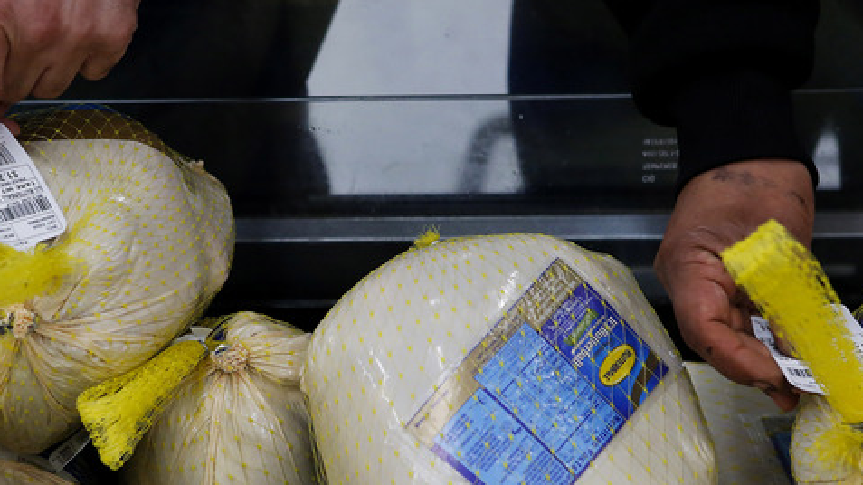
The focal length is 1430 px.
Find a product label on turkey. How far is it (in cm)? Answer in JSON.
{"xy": [541, 395], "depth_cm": 85.1}
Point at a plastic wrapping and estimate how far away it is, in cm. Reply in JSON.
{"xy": [520, 458], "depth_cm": 83.5}
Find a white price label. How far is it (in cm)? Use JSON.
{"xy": [0, 192], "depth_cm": 90.5}
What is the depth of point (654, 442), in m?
0.87
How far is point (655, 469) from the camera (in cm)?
86.5
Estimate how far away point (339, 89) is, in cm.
128.2
